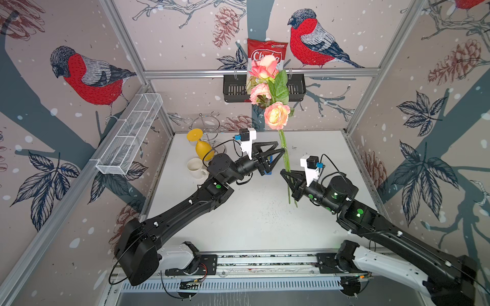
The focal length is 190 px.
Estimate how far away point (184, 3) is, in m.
0.754
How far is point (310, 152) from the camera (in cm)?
112.7
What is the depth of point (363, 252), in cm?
62.4
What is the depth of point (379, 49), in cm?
87.9
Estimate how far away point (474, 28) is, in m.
0.545
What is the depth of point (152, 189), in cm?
102.0
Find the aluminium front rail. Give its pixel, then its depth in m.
(294, 264), 0.759 m
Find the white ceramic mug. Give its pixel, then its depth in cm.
(194, 166), 98.4 cm
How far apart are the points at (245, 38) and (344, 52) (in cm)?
48.4
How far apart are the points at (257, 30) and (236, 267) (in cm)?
102.5
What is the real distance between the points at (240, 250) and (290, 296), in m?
0.245
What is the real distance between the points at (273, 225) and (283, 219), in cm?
5.8
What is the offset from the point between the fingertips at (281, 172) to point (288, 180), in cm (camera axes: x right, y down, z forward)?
1.9, 2.6, -1.5
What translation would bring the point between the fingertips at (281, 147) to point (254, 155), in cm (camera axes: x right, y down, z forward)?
-8.8, 2.4, -2.9
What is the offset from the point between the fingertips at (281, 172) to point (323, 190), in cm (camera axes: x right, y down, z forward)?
11.8, 4.7, -7.1
